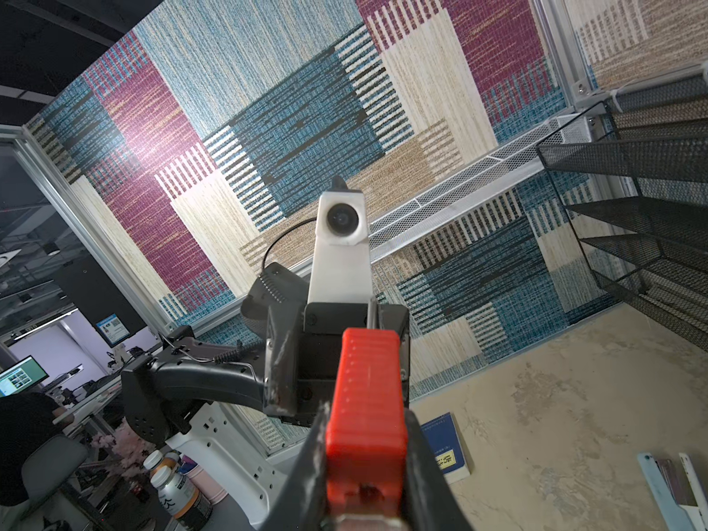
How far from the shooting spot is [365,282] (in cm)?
22.0

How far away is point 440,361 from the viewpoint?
29.50 inches

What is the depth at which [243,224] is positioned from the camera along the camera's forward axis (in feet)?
2.249

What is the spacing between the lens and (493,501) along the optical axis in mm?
448

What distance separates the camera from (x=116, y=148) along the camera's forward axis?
656 millimetres

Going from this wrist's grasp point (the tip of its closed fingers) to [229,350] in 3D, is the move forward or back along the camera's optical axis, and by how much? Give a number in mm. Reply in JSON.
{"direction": "forward", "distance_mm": 277}

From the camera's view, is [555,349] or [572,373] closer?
[572,373]

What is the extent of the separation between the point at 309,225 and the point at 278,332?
51.7cm

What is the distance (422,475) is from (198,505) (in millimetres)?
936

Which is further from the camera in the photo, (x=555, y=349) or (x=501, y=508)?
(x=555, y=349)

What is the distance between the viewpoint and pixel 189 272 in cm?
72.8

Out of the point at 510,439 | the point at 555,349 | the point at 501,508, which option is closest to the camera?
the point at 501,508

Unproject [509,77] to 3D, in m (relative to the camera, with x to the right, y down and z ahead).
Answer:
(0.303, -0.341, 0.563)

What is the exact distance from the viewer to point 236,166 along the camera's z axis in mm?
649

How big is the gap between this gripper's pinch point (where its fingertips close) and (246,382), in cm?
27.7

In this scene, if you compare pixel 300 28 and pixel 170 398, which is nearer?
pixel 170 398

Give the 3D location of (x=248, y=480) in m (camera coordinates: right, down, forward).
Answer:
(-0.154, 0.294, 0.447)

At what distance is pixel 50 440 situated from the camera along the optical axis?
2.043 m

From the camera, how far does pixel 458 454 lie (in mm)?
527

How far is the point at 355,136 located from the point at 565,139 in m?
0.383

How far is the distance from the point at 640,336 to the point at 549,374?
0.167 metres

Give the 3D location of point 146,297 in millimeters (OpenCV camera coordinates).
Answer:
(-499, 72, 742)

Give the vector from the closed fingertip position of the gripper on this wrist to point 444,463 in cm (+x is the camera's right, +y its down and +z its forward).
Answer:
(15.9, 27.8, 43.3)

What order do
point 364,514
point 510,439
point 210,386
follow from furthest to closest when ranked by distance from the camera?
point 510,439, point 210,386, point 364,514

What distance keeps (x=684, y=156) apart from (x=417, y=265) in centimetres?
46.2

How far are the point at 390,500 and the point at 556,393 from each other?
1.974 ft

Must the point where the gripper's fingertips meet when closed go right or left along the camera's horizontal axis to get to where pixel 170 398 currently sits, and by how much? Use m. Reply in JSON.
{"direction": "left", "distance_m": 0.237}
